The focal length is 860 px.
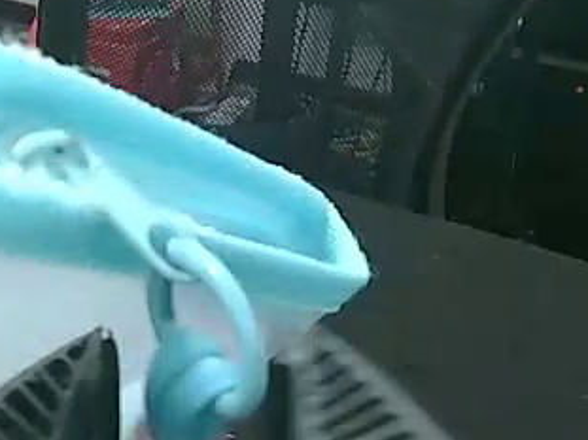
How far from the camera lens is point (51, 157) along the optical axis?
4.92 inches

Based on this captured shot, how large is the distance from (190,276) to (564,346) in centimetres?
28.6

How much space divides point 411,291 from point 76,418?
0.299 meters

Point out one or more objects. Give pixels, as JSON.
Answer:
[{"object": "mesh office chair", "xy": [352, 8]}]

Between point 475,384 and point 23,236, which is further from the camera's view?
point 475,384

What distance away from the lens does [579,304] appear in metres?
0.407

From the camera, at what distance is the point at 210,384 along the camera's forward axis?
12.8 centimetres

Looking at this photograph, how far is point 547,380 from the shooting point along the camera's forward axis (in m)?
0.365

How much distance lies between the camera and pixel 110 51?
2.255 feet

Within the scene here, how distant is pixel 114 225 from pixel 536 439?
0.256 meters

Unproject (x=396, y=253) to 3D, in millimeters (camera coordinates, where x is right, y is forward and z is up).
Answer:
(49, 424, -16)

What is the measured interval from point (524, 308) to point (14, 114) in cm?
31.6

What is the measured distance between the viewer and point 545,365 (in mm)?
372

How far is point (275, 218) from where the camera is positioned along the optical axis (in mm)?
160

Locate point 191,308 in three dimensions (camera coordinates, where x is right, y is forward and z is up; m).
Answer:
(-0.016, 0.134, -0.014)

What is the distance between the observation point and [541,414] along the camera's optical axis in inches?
13.76

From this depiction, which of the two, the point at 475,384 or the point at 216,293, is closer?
the point at 216,293
